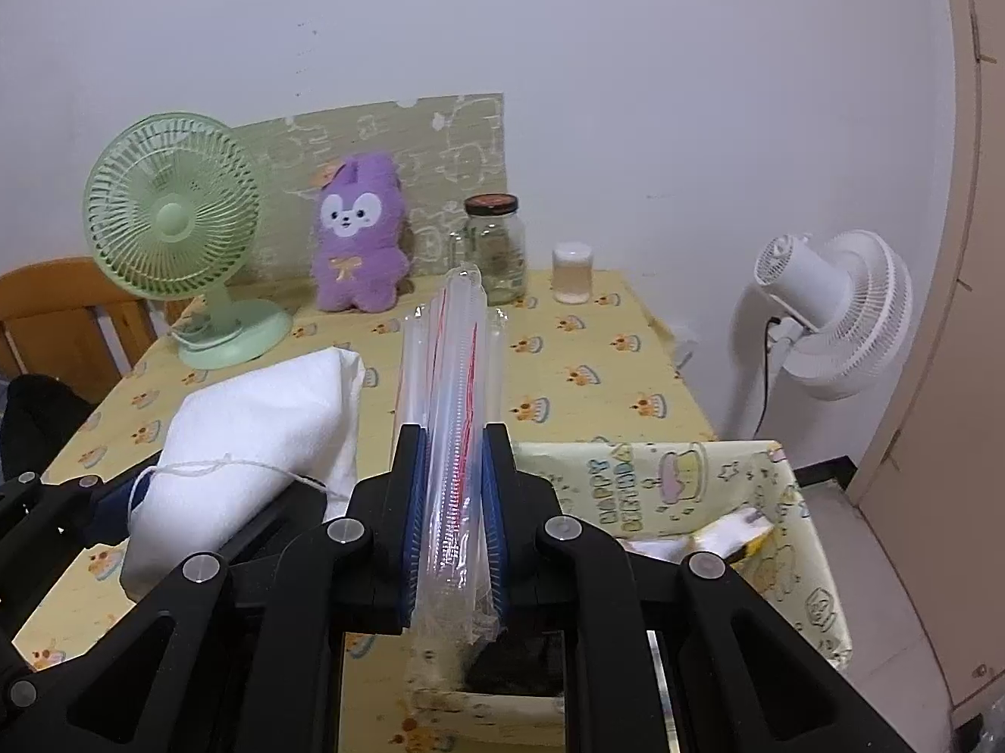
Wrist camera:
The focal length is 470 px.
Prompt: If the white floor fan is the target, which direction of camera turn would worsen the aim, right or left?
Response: left

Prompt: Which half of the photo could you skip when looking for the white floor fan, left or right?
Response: left

